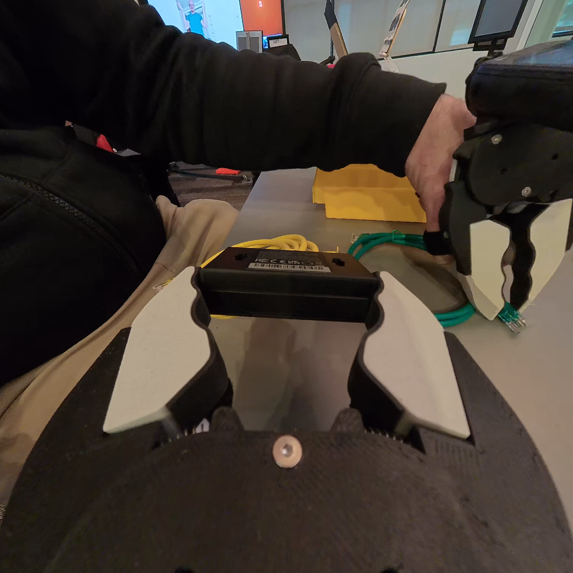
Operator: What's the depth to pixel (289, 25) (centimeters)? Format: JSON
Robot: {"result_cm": 360.6}
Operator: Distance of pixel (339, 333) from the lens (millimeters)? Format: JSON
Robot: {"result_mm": 216}
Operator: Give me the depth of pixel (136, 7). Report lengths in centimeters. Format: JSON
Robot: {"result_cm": 23.2}
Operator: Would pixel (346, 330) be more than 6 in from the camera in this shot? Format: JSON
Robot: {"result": true}
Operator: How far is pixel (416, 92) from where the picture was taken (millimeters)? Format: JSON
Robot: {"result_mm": 203}
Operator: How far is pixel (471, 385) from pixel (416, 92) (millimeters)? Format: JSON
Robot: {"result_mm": 242}
